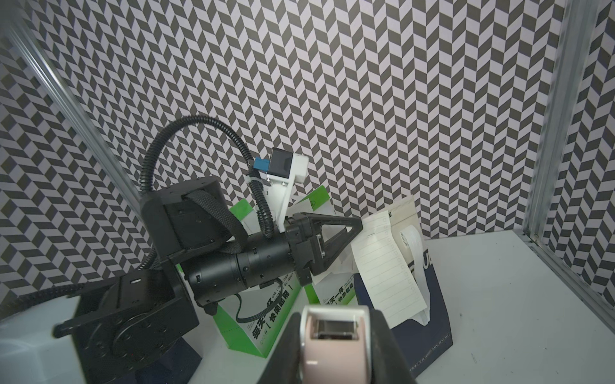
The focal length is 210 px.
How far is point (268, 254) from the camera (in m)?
0.234
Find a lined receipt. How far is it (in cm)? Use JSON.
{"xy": [396, 296], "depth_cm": 27.7}
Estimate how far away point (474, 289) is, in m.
0.472
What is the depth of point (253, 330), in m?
0.450
